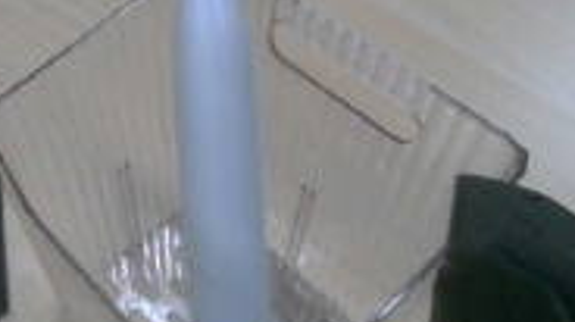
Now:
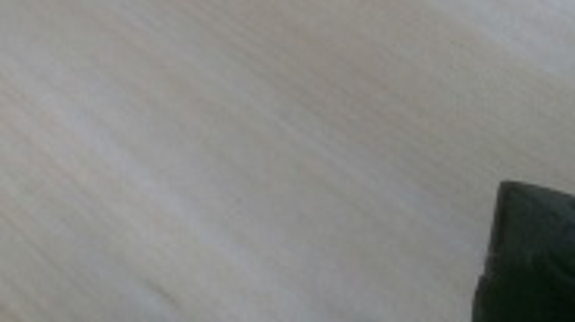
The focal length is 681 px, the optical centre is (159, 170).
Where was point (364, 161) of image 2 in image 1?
out of view
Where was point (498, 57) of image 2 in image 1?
out of view
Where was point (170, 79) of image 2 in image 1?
out of view
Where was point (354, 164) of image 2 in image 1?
out of view
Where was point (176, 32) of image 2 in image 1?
out of view
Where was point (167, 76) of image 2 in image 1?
out of view
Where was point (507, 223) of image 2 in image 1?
on the gripper
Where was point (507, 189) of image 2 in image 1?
on the gripper
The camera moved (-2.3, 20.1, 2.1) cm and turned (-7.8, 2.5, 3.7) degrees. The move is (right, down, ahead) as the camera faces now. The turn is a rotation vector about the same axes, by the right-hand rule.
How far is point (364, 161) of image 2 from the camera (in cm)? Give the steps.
Match in image 1: out of view, so can't triangulate
Estimated depth ≈ 14.5 cm
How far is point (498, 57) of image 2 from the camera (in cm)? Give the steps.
Match in image 1: out of view, so can't triangulate
Estimated depth ≈ 15.6 cm
